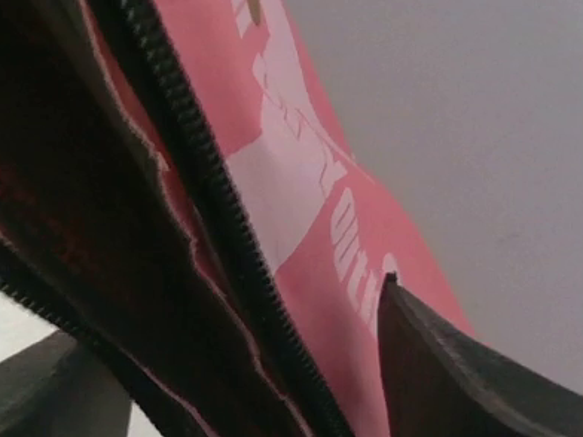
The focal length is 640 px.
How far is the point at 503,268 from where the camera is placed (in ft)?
0.904

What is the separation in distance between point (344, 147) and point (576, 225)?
4.02 inches

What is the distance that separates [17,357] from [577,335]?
0.256m

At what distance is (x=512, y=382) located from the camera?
9.0 centimetres

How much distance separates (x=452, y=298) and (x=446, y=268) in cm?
1.4

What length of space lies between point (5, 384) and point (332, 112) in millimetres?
188

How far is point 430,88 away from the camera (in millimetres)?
251

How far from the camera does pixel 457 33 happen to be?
244 mm

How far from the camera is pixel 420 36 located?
0.245 metres

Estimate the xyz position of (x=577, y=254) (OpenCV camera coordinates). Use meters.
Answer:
(0.120, 0.015, 0.274)

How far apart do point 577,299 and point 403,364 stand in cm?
19.3

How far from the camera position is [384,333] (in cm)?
13.7

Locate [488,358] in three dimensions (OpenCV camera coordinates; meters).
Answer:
(0.030, 0.021, 0.099)

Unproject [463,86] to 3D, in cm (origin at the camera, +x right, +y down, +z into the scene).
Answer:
(6.6, -5.1, 25.1)

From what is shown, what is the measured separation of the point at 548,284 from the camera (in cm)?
27.8

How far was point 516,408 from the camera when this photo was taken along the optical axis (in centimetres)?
7.9

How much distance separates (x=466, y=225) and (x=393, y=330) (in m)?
0.152

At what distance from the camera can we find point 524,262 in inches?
10.83
